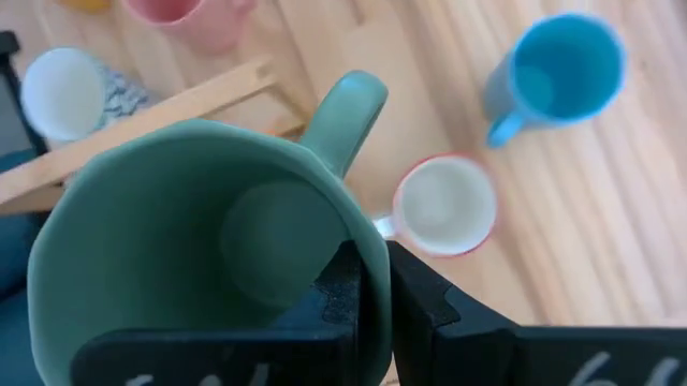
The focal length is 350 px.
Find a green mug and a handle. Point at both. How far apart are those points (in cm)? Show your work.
Green mug: pixel (204, 219), depth ~ 14.4 cm
Handle: pixel (349, 108), depth ~ 9.9 cm
Gap across the image ~ 6.8 cm
Depth gap = 14.4 - 9.9 = 4.5 cm
Total distance = sqrt(gap across the image**2 + depth gap**2) = sqrt(6.8**2 + 4.5**2) = 8.2 cm
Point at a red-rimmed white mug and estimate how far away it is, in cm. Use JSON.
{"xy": [442, 218], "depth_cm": 33.1}
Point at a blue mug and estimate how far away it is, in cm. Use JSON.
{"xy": [554, 84], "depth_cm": 35.9}
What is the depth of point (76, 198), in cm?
8.7
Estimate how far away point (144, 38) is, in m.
0.414
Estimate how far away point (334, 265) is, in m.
0.087
